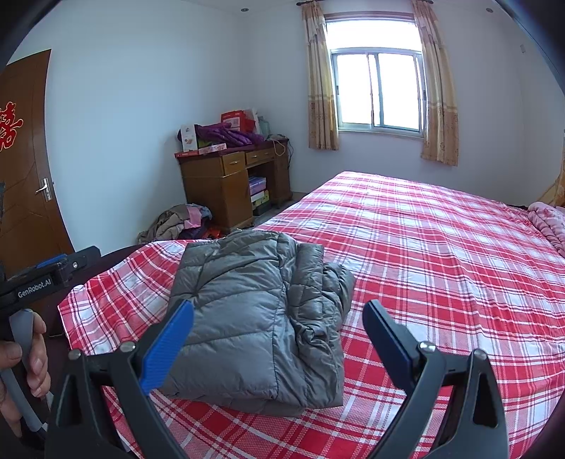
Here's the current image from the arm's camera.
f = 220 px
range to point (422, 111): 5 ft
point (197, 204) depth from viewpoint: 6 ft
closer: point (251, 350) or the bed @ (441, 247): point (251, 350)
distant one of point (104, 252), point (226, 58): point (226, 58)
